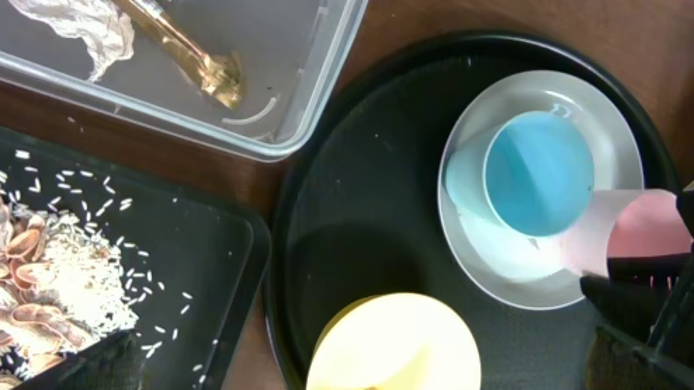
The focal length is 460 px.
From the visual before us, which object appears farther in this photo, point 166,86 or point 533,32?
point 533,32

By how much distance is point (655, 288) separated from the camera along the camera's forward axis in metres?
0.24

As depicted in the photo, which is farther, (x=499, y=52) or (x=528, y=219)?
(x=499, y=52)

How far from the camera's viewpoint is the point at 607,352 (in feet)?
0.28

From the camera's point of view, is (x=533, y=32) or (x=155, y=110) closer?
(x=155, y=110)

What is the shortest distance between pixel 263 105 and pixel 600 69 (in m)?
0.27

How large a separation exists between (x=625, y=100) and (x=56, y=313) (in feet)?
1.46

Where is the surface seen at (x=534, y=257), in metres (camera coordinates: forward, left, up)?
(0.368, -0.155, -0.051)

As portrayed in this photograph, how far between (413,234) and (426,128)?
8.3 centimetres

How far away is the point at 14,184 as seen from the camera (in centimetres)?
29.0

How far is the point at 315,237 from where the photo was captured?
1.090 ft

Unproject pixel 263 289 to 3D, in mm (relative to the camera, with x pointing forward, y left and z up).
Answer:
(318, 57, -65)

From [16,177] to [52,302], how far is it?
81mm

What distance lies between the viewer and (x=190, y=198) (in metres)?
0.31

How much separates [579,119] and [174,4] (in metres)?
0.32

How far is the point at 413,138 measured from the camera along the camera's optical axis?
0.35 metres

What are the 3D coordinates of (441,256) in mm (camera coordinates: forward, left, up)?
(355, -74, -48)

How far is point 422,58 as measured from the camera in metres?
0.34

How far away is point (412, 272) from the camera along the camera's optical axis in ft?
1.15

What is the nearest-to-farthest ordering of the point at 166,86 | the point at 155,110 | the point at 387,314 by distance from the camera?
the point at 155,110
the point at 166,86
the point at 387,314

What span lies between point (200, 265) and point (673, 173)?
395mm

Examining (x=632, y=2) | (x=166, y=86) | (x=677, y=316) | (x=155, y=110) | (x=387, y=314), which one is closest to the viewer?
(x=677, y=316)

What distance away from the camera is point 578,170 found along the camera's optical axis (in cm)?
28.1
